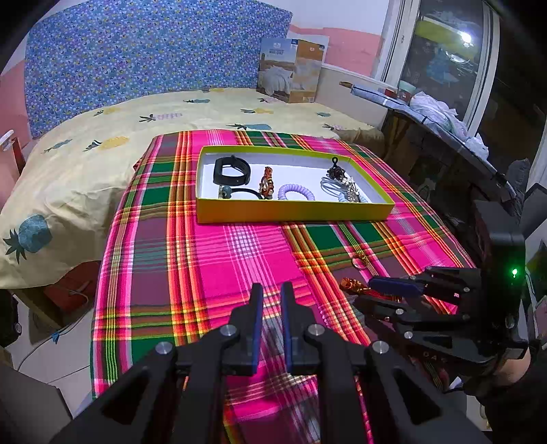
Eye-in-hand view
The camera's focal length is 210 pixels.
the depth at the table @ (191, 260) in meters?
=> 0.190 m
Find the depth of the point at (232, 281). I need it in meters.
=> 0.184 m
Determine whether the point at (95, 280) or the point at (239, 60) is closer to the camera.
=> the point at (95, 280)
Camera-to-point at (246, 76) range in meters?
=> 1.308 m
depth from camera for the point at (346, 260)
I need it in meters.
=> 0.227 m
